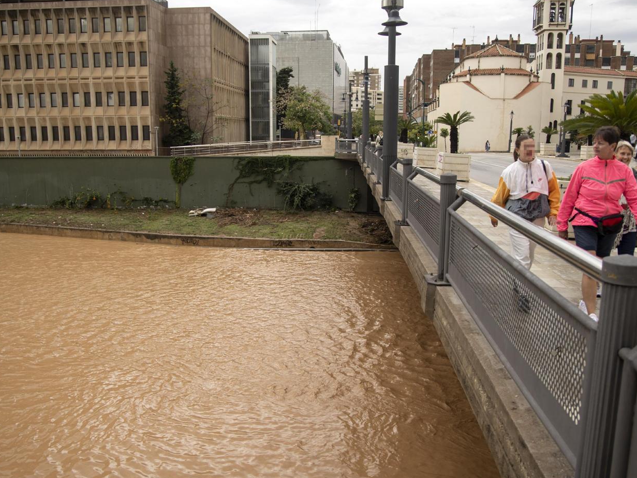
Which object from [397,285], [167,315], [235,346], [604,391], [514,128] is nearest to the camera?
[604,391]

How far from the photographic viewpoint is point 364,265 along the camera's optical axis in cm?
1708

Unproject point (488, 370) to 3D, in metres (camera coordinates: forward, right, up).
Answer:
(4.08, 1.14, -0.88)

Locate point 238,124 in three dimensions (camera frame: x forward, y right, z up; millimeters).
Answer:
(69110, -9269, 13250)

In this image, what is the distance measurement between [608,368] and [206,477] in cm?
495

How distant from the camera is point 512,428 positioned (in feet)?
11.3

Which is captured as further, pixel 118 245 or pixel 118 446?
pixel 118 245

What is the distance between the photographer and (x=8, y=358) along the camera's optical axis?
9.77 m

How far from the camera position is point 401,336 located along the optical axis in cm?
1058

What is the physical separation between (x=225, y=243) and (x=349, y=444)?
565 inches

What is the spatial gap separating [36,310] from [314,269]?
23.6 feet

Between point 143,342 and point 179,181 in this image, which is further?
point 179,181

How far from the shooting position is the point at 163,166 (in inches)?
1062

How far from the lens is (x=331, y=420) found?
7.38m

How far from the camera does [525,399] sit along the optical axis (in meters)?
3.61

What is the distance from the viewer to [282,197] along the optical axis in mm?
26434

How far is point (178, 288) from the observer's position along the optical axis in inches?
571

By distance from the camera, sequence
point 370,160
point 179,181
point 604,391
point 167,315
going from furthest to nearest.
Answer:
point 179,181 → point 370,160 → point 167,315 → point 604,391

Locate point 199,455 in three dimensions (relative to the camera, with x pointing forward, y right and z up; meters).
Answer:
(6.62, -1.32, -2.41)

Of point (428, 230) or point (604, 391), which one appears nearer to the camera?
point (604, 391)

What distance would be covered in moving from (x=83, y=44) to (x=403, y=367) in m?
52.5

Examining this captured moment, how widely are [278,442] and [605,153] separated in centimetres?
454

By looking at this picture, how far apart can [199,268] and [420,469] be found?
1173 cm
